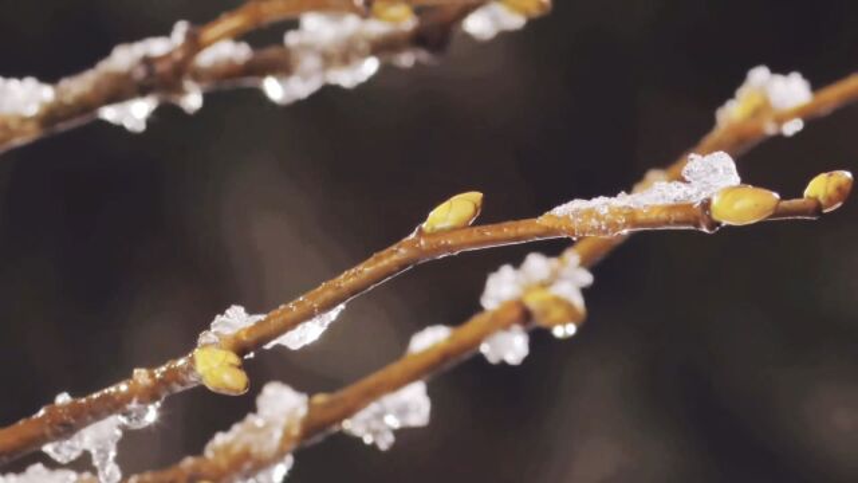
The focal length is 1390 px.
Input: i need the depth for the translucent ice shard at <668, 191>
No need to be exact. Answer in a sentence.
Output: The translucent ice shard at <668, 191> sits about 12 cm away.
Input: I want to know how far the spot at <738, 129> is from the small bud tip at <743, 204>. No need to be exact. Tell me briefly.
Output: About 3 cm, straight-line.
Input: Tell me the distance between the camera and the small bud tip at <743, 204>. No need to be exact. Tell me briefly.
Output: Around 11 cm.
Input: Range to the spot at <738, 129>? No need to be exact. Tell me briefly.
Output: Around 14 cm.
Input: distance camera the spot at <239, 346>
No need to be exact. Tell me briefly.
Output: Depth: 12 cm.
